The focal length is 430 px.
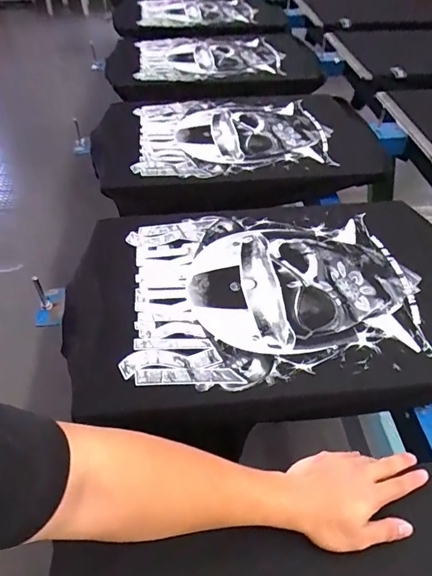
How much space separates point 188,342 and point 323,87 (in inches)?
39.38

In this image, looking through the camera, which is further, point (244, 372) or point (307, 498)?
point (244, 372)

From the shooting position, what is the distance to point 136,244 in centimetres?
77.2

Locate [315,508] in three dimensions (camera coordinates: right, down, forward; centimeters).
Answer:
(9.8, 21.7, 42.0)

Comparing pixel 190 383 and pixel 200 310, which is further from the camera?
pixel 200 310

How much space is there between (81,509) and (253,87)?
4.112 feet

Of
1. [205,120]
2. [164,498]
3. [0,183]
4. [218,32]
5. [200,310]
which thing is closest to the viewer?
[164,498]

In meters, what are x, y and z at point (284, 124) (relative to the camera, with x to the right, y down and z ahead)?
(0.170, -0.404, 1.057)

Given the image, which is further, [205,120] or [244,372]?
[205,120]

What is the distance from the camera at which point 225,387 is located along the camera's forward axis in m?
0.578

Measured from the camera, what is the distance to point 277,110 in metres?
1.103

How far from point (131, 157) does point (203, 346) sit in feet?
1.677

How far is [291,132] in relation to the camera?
1030mm

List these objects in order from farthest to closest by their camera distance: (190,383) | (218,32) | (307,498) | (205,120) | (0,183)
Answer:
(0,183) → (218,32) → (205,120) → (190,383) → (307,498)

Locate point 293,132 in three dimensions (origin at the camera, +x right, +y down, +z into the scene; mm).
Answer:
(187, -372, 1028)

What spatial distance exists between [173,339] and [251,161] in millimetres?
490

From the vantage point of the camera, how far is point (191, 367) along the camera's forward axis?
59.4 centimetres

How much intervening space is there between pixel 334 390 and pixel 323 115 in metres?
0.861

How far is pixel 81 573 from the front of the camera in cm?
42.8

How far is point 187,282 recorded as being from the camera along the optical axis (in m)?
0.705

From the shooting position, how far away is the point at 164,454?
358 mm

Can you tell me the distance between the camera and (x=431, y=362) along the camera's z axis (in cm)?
60.3

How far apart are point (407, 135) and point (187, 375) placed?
2.806 ft
